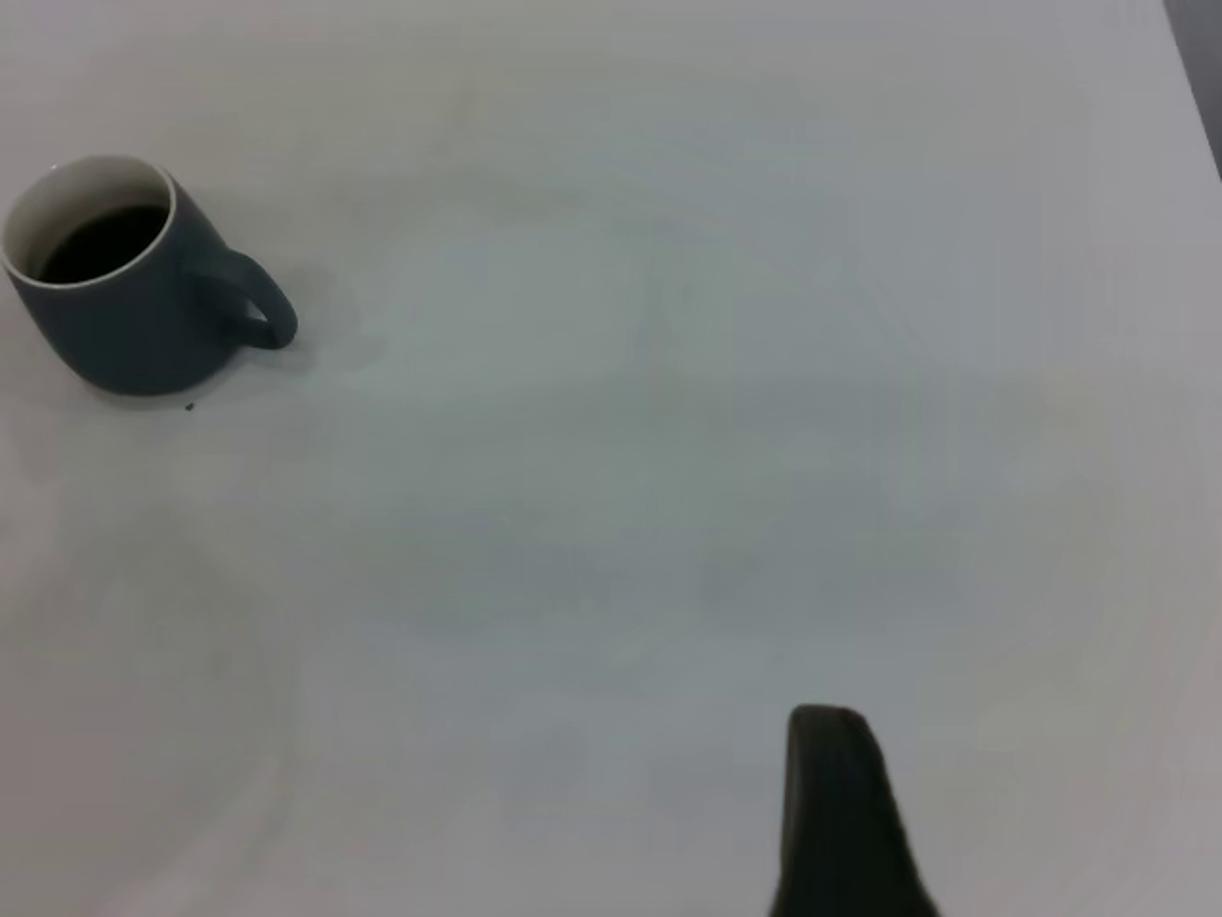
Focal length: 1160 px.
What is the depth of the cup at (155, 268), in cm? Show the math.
Real size ≈ 9.1 cm
Opposite edges: (64, 360), (206, 218)
Apparent size = √((206 - 64)² + (360 - 218)²) = 201 px
Distance = focal length × real size / apparent size = 1160 × 9.1 / 201 = 52.5 cm
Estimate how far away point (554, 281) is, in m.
0.585
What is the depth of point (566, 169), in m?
0.620
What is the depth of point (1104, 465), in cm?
52.3
